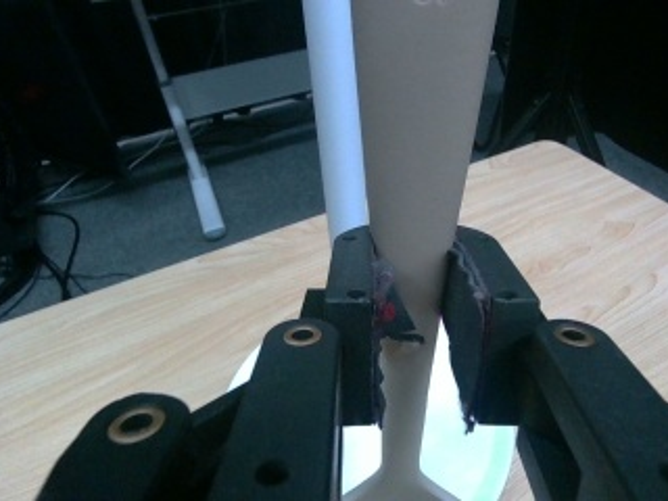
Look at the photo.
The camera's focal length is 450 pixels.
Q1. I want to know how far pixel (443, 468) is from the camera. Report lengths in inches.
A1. about 11.4 in

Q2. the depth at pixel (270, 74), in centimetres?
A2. about 164.1 cm

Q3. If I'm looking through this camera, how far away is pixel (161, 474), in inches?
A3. about 2.1 in

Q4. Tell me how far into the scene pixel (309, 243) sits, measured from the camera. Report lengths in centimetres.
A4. about 48.5 cm

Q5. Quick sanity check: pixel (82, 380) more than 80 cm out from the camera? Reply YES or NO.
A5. NO

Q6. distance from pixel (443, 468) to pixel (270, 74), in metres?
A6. about 1.586 m

